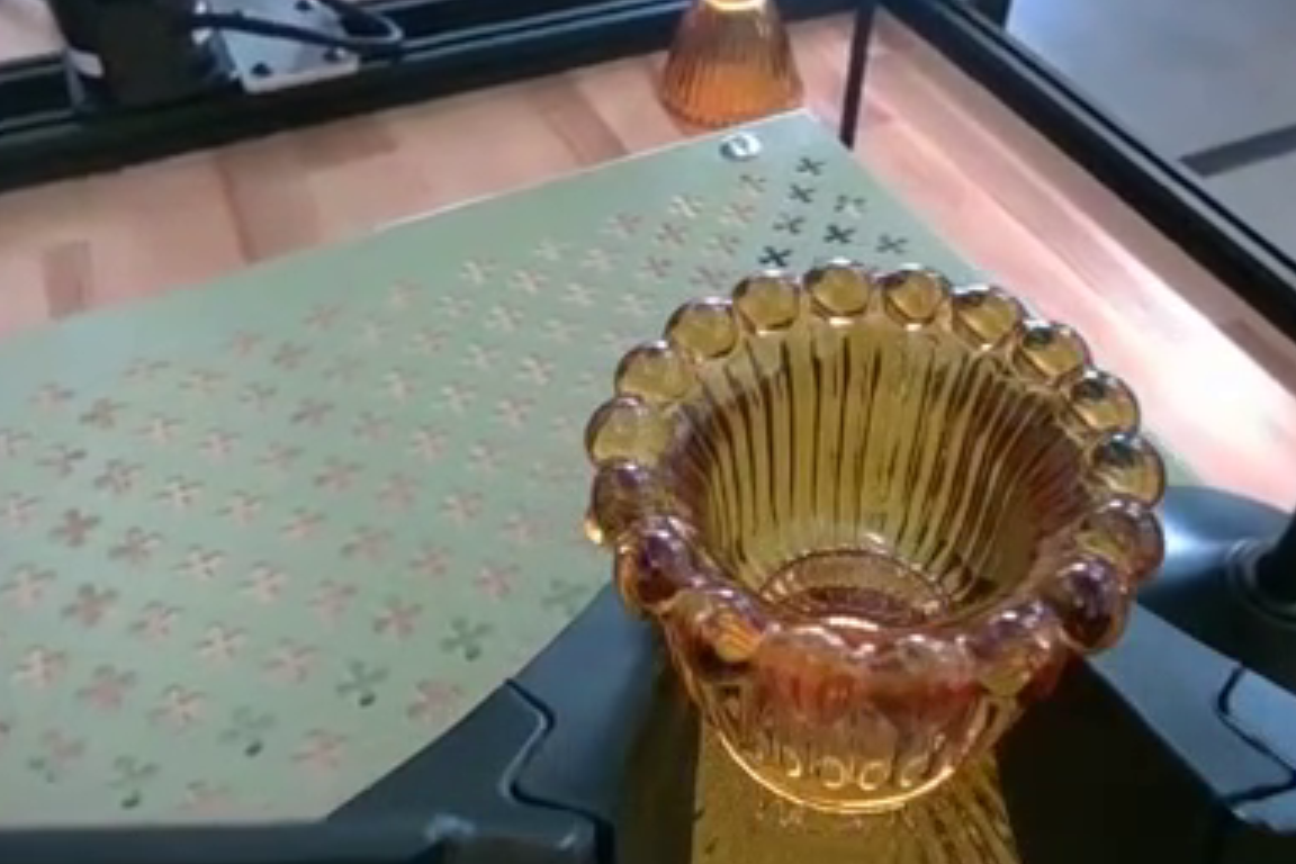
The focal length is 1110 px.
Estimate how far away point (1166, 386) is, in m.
0.404
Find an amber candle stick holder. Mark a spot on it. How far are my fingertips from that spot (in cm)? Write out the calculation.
Where the fingertips would meet: pixel (863, 604), depth: about 10.9 cm
Amber candle stick holder: pixel (875, 457), depth: about 9.7 cm
Forward = object depth - fingertip depth = 9.7 - 10.9 = -1.2 cm
Right of the fingertips: about 0.0 cm
Down from the fingertips: about -1.5 cm
Straight-line distance = sqrt(forward^2 + right^2 + down^2) = sqrt((-1.2)^2 + 0.0^2 + (-1.5)^2) = 1.9 cm
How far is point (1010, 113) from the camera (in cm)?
53.0
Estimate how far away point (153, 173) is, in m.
0.462
